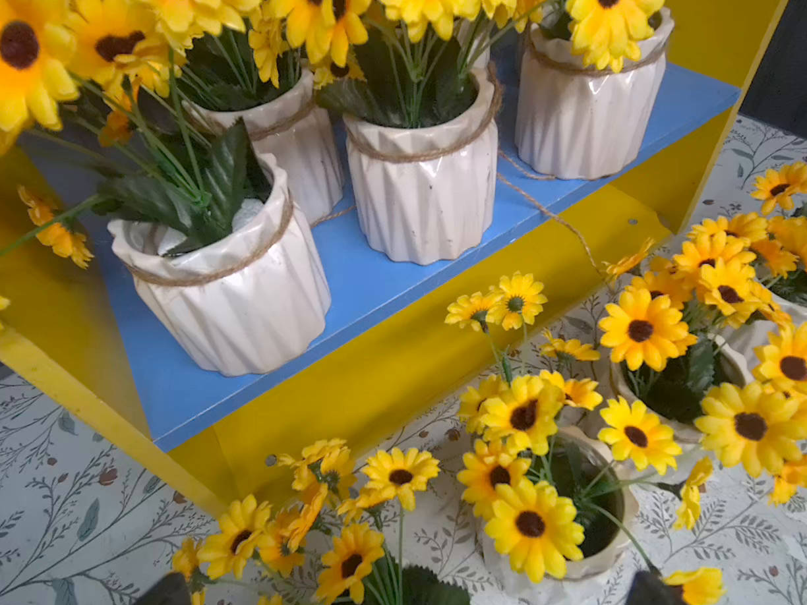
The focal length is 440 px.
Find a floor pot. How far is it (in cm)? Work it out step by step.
Location: (237, 297)
Edges: (153, 312), (313, 242)
Span in the image = √((313 - 153)² + (312 - 242)²) = 175 px
True span ≈ 8.1 cm
Distance from the camera = focal length · true span / span in the image = 440 · 8.1 / 175 = 20.4 cm
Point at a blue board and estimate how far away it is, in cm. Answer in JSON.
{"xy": [188, 396], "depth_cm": 24.2}
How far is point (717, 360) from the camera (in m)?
0.30
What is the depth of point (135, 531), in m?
0.35
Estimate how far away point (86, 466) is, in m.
0.39
